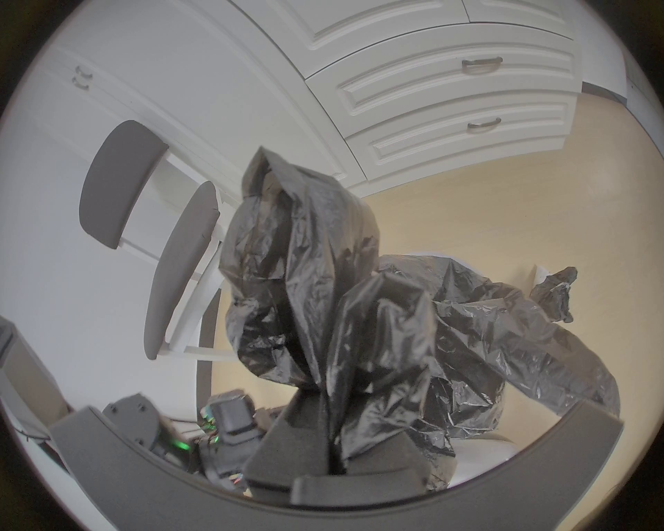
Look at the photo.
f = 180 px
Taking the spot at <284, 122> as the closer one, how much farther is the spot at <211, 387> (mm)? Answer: About 399 mm
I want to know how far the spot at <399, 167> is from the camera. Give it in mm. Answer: About 514 mm
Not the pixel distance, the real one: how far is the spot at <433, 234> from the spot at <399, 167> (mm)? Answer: About 242 mm
